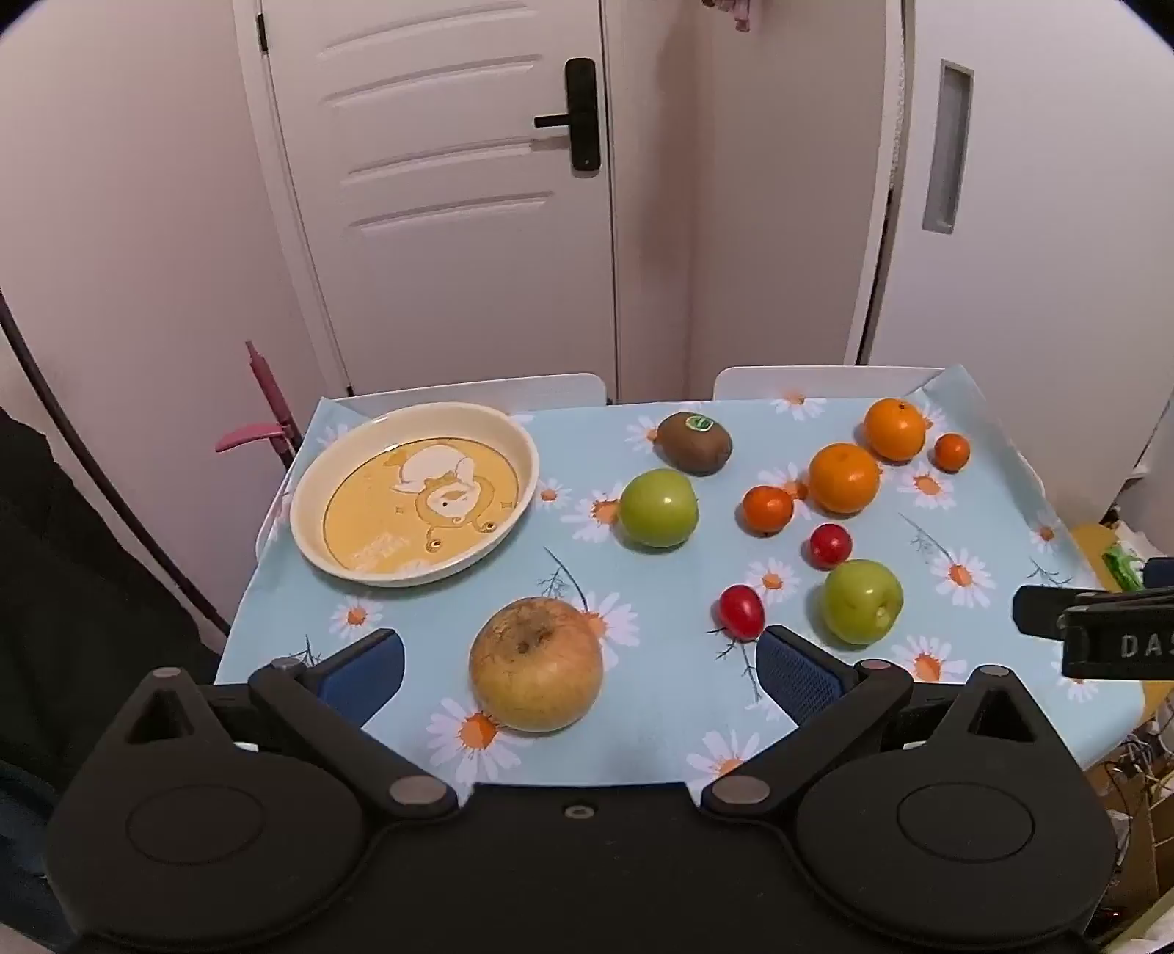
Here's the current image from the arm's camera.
33 mm of clearance, enough for the yellow-brown pear? Return JSON. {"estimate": false}
The kiwi and the white door: which of them is farther from the lens? Return JSON. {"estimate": "white door"}
What's the distance between the yellow-brown pear near column 536, row 663 and the kiwi near column 693, row 442 in mm? Return JSON. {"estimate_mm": 236}
How far is the yellow-brown pear from me, looking through this camera in mm? Return JSON. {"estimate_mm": 263}
